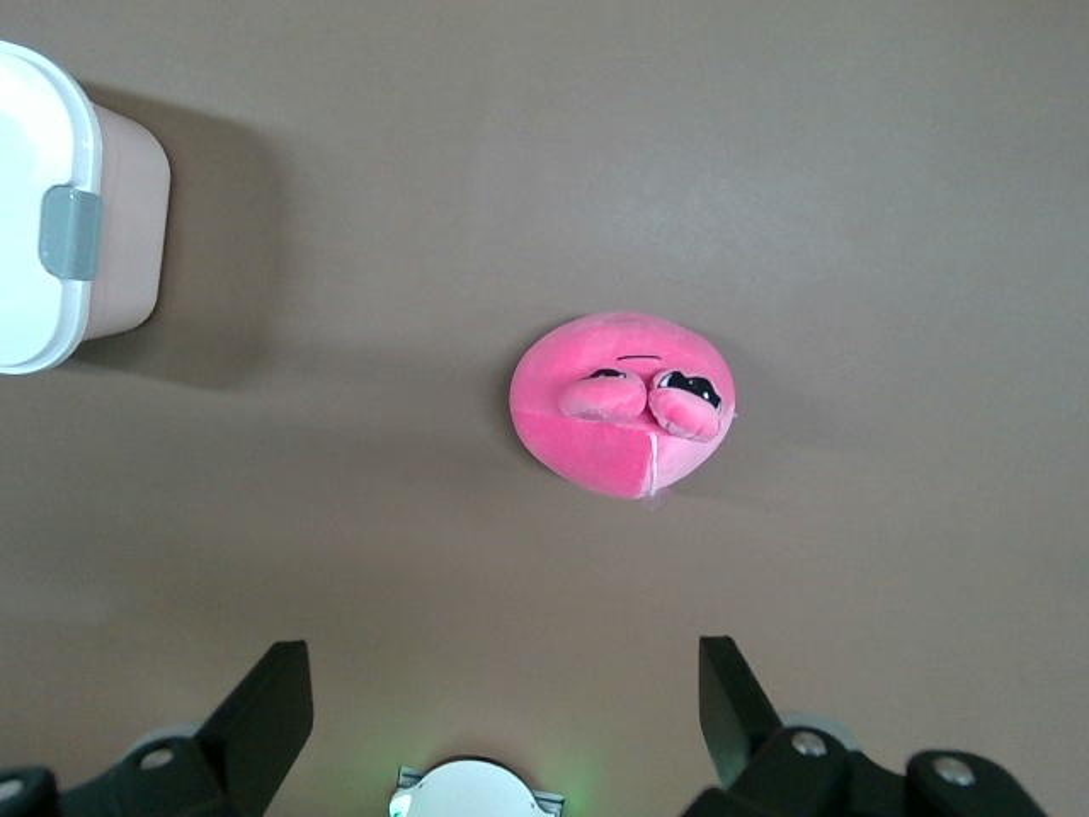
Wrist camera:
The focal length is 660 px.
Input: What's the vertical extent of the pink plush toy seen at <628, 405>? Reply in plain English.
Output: It's 193 mm tall.
